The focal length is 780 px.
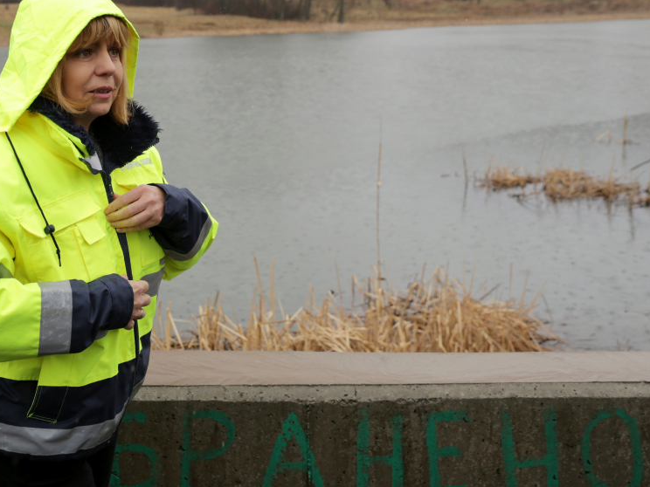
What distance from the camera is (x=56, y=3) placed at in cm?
148

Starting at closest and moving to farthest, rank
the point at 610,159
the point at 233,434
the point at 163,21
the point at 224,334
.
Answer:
the point at 233,434
the point at 224,334
the point at 610,159
the point at 163,21

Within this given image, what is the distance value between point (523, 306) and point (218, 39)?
44.2 feet

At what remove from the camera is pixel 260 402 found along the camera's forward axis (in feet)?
7.12

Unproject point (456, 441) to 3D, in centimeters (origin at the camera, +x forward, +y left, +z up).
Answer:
(219, -36, -55)

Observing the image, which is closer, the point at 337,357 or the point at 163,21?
the point at 337,357

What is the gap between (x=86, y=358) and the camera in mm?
1512

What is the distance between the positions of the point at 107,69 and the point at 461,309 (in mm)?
3103

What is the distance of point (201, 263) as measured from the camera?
5.96 m

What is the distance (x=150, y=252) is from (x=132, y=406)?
24.6 inches

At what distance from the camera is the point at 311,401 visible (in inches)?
85.8

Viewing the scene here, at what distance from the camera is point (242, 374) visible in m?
2.26

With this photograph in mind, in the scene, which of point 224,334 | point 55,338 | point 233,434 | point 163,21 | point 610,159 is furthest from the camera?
point 163,21

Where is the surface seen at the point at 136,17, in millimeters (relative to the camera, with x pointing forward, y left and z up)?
(15918, 3885, 4658)

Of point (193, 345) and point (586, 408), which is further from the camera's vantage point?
point (193, 345)

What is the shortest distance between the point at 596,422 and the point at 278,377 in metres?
0.89

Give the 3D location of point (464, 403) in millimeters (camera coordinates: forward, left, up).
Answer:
(2178, -385, -443)

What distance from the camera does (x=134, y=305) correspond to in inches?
59.9

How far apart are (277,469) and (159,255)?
2.56ft

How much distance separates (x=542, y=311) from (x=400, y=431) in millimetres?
3199

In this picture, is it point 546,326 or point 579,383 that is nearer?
point 579,383

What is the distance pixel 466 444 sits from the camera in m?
2.19

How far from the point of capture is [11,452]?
1467 mm
